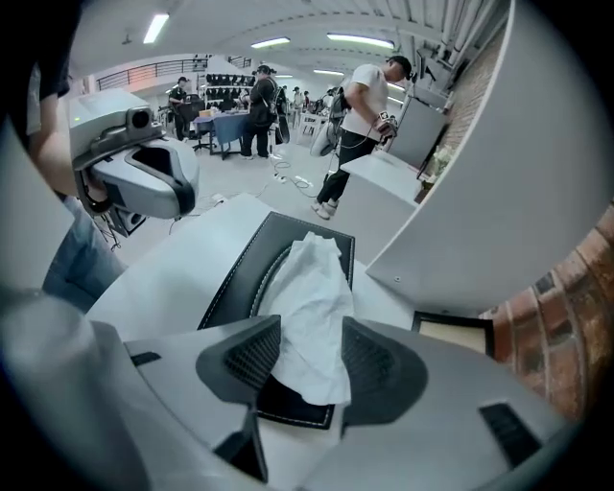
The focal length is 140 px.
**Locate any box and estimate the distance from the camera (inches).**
[245, 264], 5.3 inches

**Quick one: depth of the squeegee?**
This photo doesn't show any squeegee.

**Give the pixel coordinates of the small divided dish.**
I don't see any small divided dish in this image.

